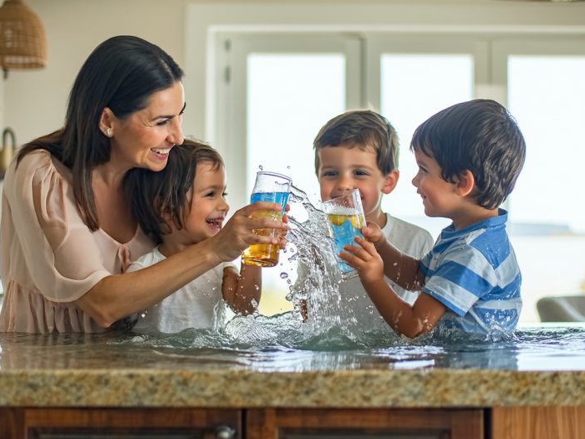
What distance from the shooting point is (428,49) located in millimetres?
4828

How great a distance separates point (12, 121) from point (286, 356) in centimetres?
390

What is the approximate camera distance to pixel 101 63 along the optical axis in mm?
1722

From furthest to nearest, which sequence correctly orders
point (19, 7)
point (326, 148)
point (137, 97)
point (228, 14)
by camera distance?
point (228, 14) → point (19, 7) → point (326, 148) → point (137, 97)

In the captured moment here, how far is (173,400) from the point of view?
1031 mm

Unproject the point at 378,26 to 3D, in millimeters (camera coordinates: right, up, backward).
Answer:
(493, 1110, -4656)

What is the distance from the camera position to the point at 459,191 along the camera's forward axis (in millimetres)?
1682

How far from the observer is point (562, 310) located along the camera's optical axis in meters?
3.53

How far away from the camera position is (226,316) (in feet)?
6.45

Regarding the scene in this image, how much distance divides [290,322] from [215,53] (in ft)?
11.1

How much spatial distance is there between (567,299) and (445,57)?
1772 mm

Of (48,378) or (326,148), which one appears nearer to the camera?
(48,378)

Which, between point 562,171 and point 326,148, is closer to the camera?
point 326,148

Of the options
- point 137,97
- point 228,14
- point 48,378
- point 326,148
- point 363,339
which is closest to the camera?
point 48,378

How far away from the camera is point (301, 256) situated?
192 centimetres

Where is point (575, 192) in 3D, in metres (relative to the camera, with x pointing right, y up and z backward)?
(1.74, 0.16, -4.96)

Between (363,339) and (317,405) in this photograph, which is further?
(363,339)

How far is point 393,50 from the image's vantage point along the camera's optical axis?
484 centimetres

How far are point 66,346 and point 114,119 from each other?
61 cm

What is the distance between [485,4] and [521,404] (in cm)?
396

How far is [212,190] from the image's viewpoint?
1.91 meters

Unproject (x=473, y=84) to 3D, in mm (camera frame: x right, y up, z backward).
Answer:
(1087, 813, -4863)

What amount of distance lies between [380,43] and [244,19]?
2.72 ft
